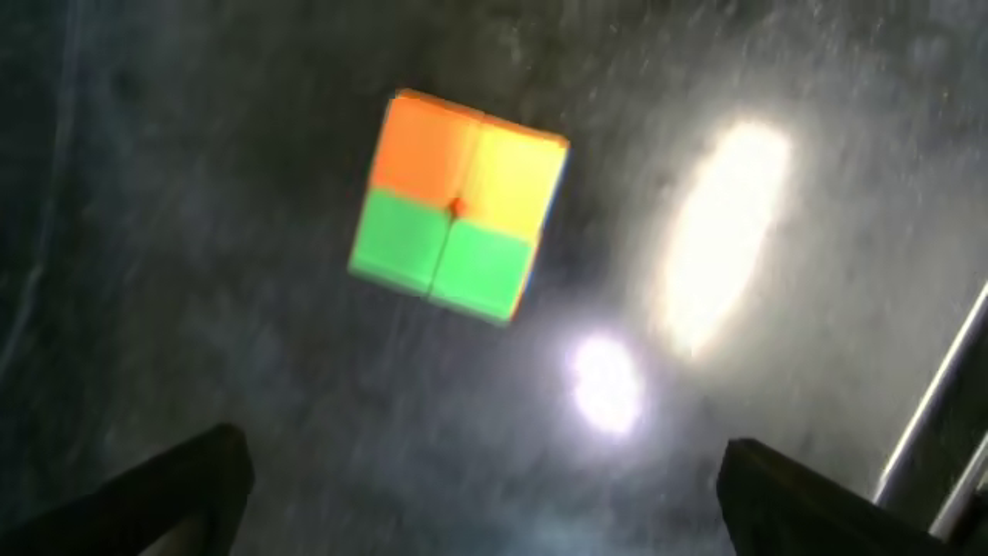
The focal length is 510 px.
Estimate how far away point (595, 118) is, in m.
0.185
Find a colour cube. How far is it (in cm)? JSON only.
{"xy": [468, 169], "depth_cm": 14.5}
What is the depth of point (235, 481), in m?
0.092
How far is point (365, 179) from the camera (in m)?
0.200
